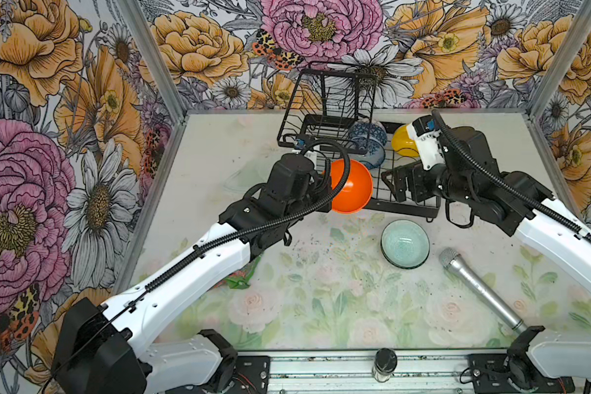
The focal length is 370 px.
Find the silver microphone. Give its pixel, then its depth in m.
(450, 257), 0.880 m
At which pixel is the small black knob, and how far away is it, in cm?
(385, 359), 68.6 cm
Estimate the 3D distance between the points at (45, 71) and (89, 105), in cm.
13.7
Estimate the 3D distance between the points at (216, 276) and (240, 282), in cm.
34.5
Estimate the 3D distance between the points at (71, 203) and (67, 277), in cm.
15.2
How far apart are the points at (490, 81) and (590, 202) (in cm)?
44.8
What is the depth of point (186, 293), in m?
0.47
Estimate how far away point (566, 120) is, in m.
1.12
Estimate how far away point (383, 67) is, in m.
1.15
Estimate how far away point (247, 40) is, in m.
1.08
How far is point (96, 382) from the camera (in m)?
0.40
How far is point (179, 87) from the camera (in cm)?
120.5
